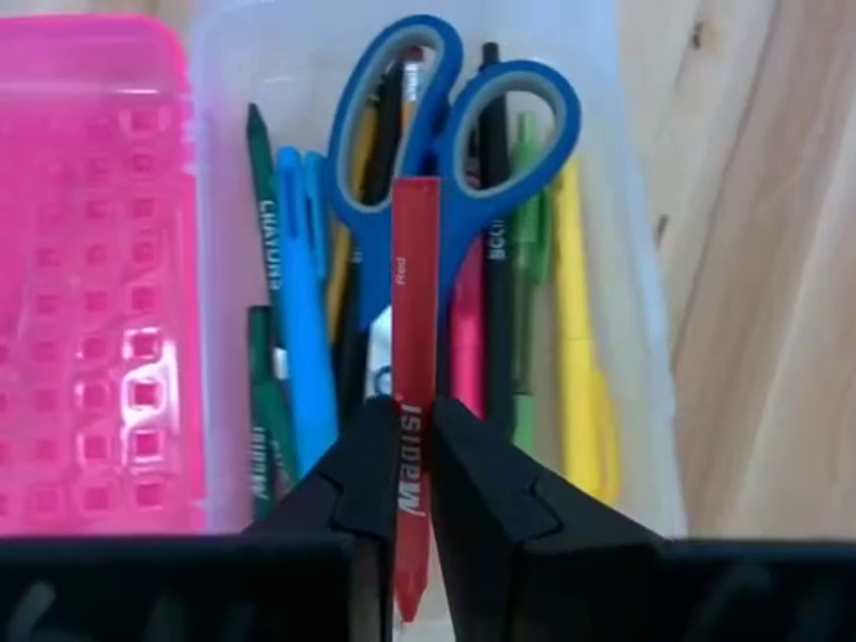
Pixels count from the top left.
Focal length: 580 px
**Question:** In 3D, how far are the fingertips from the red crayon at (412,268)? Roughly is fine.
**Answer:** 35 mm.

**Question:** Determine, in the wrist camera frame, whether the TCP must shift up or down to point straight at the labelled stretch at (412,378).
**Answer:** Up.

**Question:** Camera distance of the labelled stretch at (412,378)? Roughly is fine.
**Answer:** 94 mm.

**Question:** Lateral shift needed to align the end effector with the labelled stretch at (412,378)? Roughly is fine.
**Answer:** Left by 2 mm.

